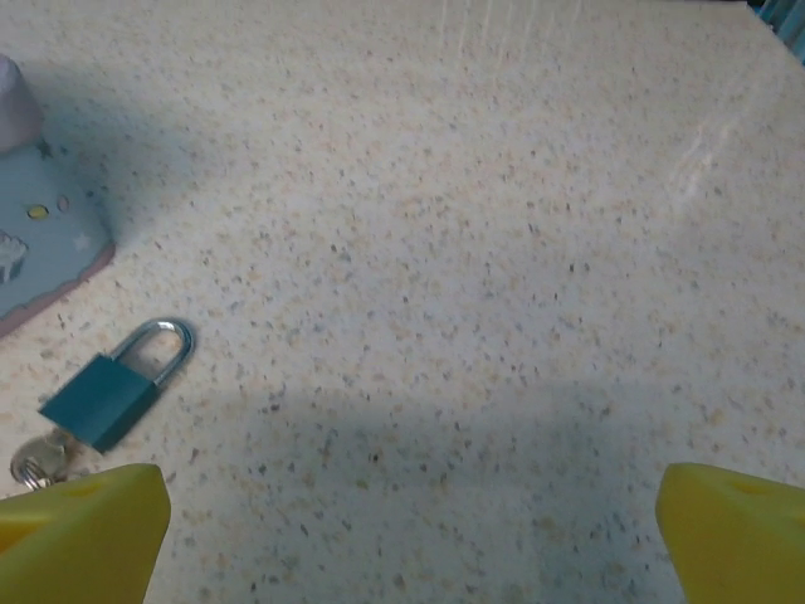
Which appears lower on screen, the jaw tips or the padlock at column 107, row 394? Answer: The jaw tips.
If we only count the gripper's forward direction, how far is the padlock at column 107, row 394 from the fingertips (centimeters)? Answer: 5.5 centimeters.
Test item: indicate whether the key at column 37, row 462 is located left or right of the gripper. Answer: Left.
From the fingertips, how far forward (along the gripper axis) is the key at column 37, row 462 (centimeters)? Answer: 4.2 centimeters.
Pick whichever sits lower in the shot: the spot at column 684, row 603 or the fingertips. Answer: The spot at column 684, row 603.
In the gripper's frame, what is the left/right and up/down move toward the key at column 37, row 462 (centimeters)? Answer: Left: 11.2 centimeters and down: 3.5 centimeters.
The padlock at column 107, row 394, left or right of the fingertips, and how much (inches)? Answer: Left: 3.7 inches.
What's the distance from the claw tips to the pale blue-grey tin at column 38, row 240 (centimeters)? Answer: 15.4 centimeters.
